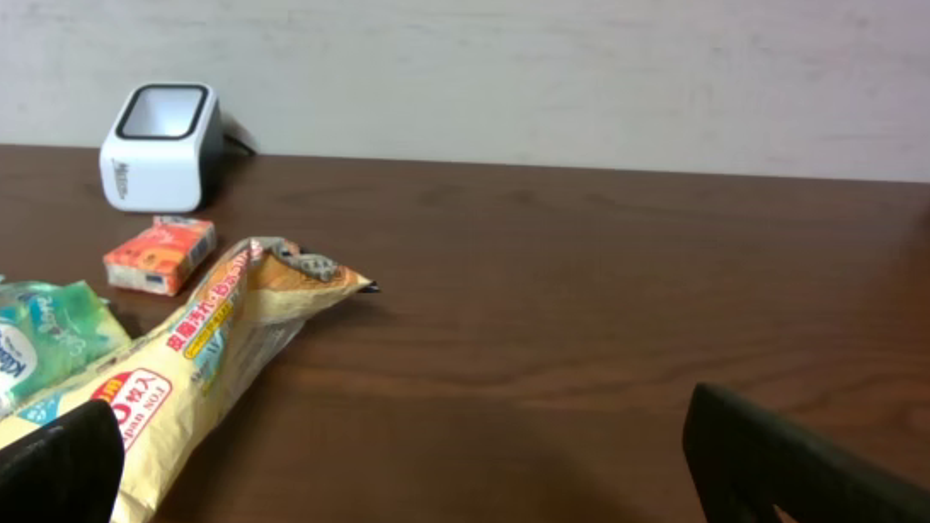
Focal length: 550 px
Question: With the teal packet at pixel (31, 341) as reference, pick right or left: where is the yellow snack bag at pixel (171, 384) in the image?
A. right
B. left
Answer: A

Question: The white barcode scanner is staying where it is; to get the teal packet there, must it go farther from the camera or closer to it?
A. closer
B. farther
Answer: B

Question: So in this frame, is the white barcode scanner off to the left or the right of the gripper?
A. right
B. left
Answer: B

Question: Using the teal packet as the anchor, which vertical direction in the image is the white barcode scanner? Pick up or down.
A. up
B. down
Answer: A

